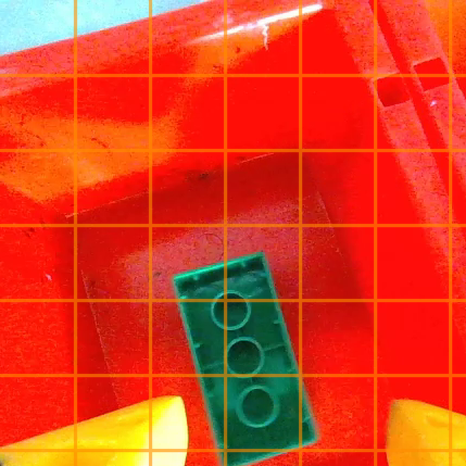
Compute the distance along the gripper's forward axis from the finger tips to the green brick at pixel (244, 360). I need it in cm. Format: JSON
{"answer_cm": 4.4}
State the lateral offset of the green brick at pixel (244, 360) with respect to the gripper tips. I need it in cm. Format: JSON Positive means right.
{"right_cm": -1.4}
